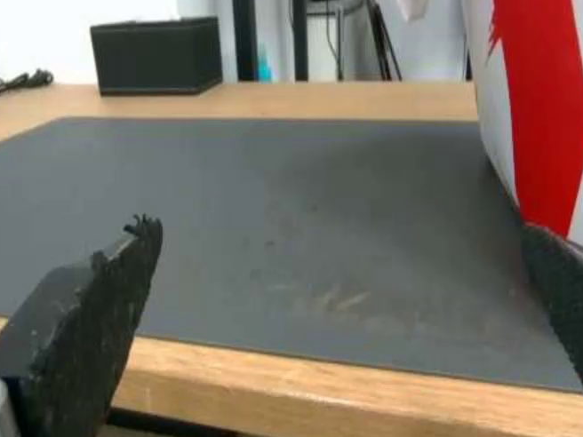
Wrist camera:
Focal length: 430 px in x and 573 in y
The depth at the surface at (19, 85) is 0.940 m.
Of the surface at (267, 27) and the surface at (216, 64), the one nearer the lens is the surface at (216, 64).
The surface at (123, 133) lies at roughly 0.598 m from the camera.
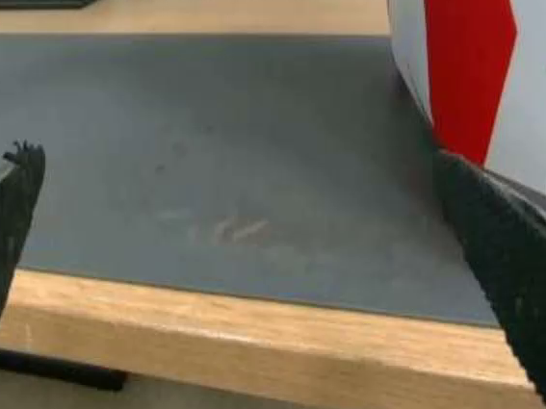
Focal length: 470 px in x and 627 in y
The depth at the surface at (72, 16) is 0.671 m.
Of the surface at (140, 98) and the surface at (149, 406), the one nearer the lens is the surface at (140, 98).
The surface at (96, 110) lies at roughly 0.388 m from the camera.
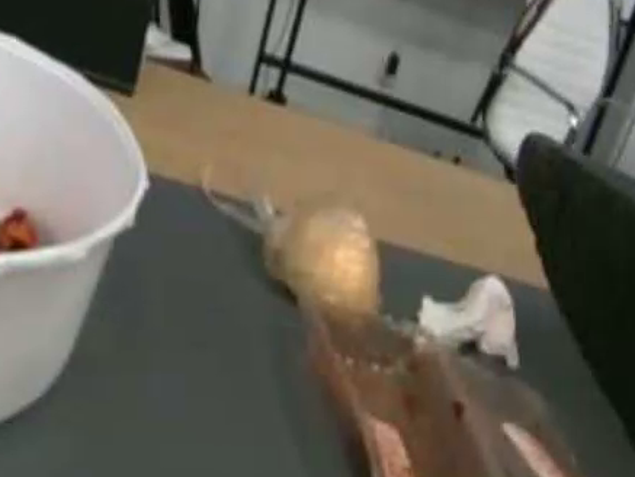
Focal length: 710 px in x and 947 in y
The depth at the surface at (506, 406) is 0.561 m.
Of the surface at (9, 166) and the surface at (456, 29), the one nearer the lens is the surface at (9, 166).
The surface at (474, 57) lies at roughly 3.481 m from the camera.
